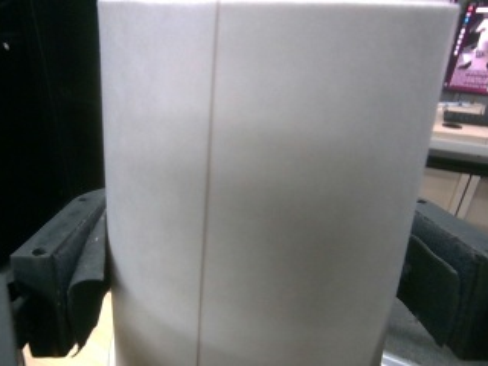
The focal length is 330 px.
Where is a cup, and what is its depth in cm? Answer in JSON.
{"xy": [273, 183], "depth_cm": 5.0}
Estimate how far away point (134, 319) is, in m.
0.070
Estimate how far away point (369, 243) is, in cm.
5.8
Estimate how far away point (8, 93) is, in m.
1.134
